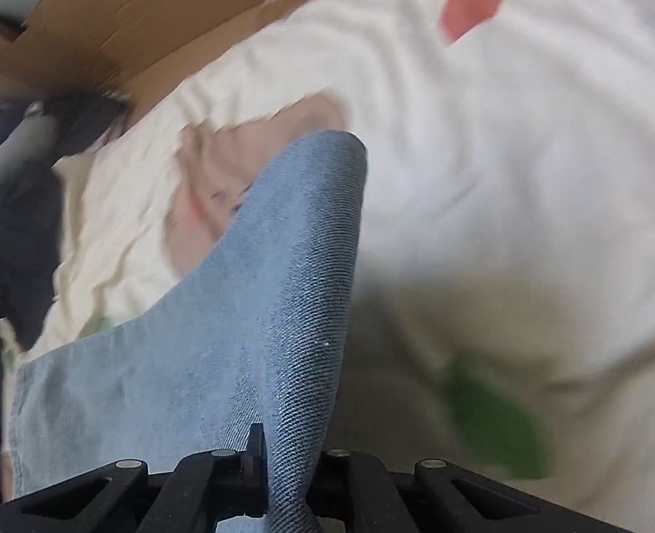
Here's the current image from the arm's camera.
what depth is the cardboard box located at (145,6) at
I need it in centimeters. Round it.
roughly 49 centimetres
what depth is the point at (66,19) at
I need it in centimeters. Round it.
roughly 50 centimetres
what depth is the point at (51,42) at
I need it in centimeters. Round it.
roughly 54 centimetres
what depth is the point at (435,229) at
I need it in centimeters. Round it.
roughly 26 centimetres
what depth is the point at (56,291) at
I need it in centimeters. Round it.
roughly 51 centimetres
what depth is the point at (263,85) at
I need it in centimeters. Round it.
roughly 39 centimetres
In this picture, how far from the camera is the point at (87,95)? I need it in centimeters. Round it.
roughly 64 centimetres
If I'm looking through this camera, how far away is the point at (549,391)? I need it in centimeters. Round it.
roughly 20 centimetres
